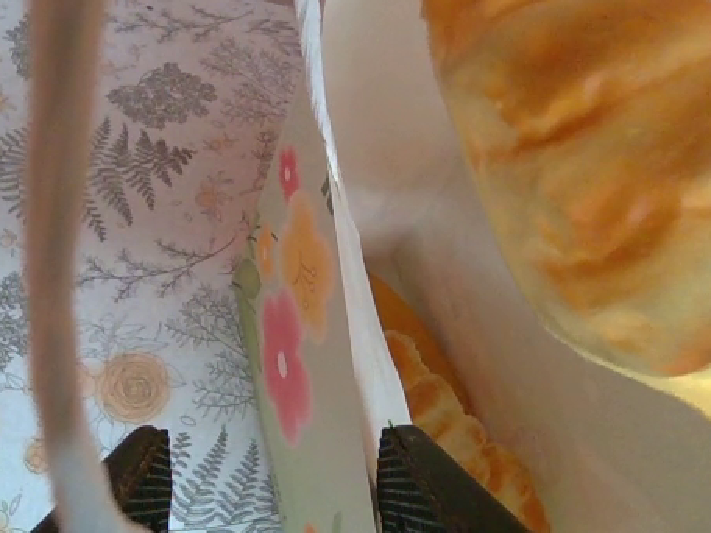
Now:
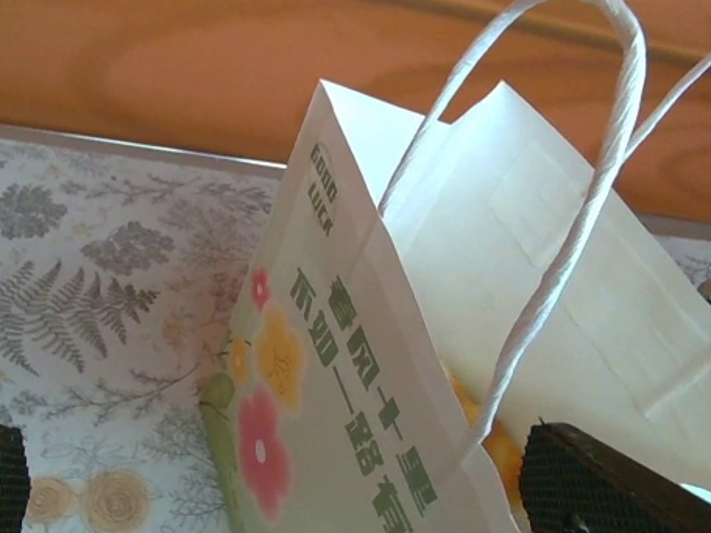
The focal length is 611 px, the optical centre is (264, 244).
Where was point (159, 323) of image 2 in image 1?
[193, 188]
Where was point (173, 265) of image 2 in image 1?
[214, 119]
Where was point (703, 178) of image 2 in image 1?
out of view
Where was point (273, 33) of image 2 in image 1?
out of view
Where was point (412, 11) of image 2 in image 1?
out of view
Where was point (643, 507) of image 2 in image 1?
on the gripper
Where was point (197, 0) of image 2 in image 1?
out of view
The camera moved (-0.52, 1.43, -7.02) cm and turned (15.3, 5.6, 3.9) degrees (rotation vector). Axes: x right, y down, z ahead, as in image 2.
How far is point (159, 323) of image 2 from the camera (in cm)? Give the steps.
Same point in image 1: (193, 188)
Lens distortion: small
Without the rotation = (193, 188) rotated by (-15.3, -5.6, -3.9) degrees = (132, 360)
Parallax in y = 360 − 323 = 37 px
Pixels from centre = 360 − 244 = 116 px
Depth = (focal length × move down − pixels from centre × move ahead) ÷ parallax = (611 × 1.43 − 116 × (-7.02)) ÷ 37 = (873.73 − (-814.32)) ÷ 37 = 1688.05 ÷ 37 = 45.6 cm
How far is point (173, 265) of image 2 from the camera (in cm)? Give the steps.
Same point in image 1: (214, 119)
Lens distortion: small
Without the rotation = (214, 119) rotated by (-15.3, -5.6, -3.9) degrees = (151, 289)
Parallax in y = 289 − 265 = 24 px
Pixels from centre = 289 − 244 = 45 px
Depth = (focal length × move down − pixels from centre × move ahead) ÷ parallax = (611 × 1.43 − 45 × (-7.02)) ÷ 24 = (873.73 − (-315.9)) ÷ 24 = 1189.63 ÷ 24 = 49.6 cm
